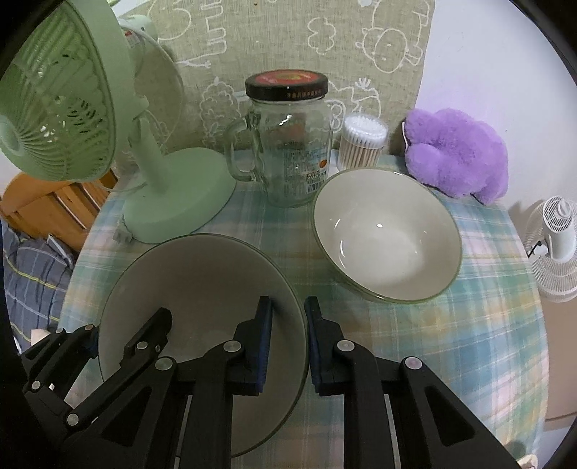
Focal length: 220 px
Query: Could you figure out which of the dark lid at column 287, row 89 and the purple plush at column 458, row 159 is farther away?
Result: The purple plush
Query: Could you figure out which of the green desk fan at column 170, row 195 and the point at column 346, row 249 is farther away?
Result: The green desk fan at column 170, row 195
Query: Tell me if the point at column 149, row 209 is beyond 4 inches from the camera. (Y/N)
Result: Y
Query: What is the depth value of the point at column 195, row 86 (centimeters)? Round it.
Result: 23 centimeters
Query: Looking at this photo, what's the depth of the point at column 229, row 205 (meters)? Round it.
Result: 0.26 meters
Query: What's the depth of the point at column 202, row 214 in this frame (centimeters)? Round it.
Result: 24 centimeters
